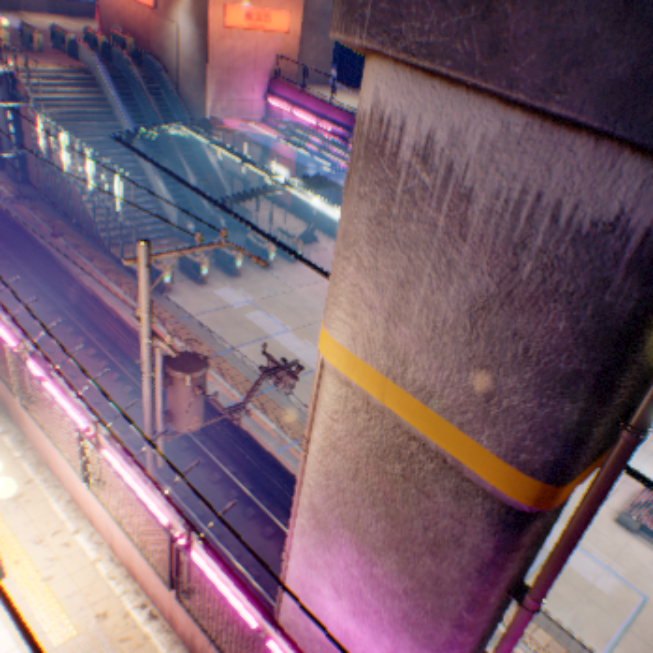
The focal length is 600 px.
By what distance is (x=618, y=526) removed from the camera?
20049 millimetres

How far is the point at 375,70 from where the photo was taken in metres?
5.50

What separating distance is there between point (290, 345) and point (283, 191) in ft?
22.2

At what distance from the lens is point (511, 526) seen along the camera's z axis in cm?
562

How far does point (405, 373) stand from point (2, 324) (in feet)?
38.5

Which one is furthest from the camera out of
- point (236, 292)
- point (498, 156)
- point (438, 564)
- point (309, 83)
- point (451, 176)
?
point (309, 83)

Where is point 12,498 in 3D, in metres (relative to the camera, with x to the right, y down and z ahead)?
(-5.37, 3.03, 10.46)

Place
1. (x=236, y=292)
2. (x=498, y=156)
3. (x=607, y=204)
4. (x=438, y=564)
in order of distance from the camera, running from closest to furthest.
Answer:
(x=607, y=204) → (x=498, y=156) → (x=438, y=564) → (x=236, y=292)

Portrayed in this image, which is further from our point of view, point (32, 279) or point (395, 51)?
point (32, 279)

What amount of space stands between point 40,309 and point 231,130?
1207 centimetres

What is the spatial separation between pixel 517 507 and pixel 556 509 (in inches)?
40.9

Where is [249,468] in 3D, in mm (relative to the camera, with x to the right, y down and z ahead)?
(-2758, 5317, 21754)

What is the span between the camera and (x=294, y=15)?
38.3 m

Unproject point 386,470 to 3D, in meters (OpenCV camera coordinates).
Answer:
(0.70, 1.69, 6.72)

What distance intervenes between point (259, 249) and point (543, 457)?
28.8 metres

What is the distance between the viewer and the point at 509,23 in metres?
4.37

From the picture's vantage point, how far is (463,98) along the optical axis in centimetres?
486

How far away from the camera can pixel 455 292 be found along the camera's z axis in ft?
17.5

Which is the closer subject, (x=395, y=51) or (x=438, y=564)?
(x=395, y=51)

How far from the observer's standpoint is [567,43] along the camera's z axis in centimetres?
410

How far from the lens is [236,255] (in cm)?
3103

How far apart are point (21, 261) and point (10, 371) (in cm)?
2361
